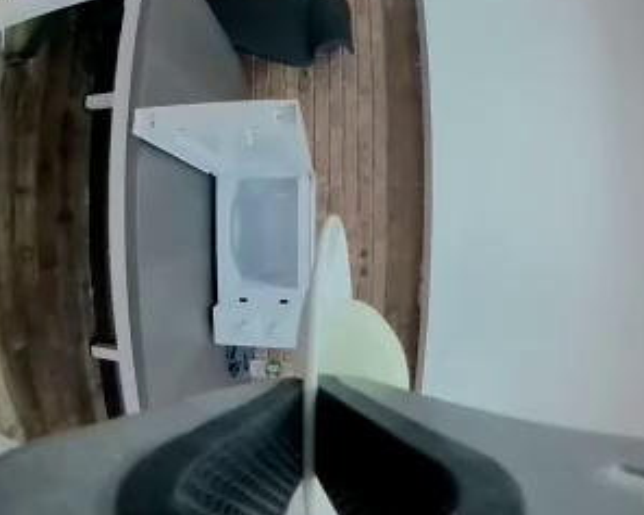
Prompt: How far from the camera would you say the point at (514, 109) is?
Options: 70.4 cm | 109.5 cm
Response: 109.5 cm

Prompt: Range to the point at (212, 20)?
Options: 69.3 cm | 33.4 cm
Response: 69.3 cm

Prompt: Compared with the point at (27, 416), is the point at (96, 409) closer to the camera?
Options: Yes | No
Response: No

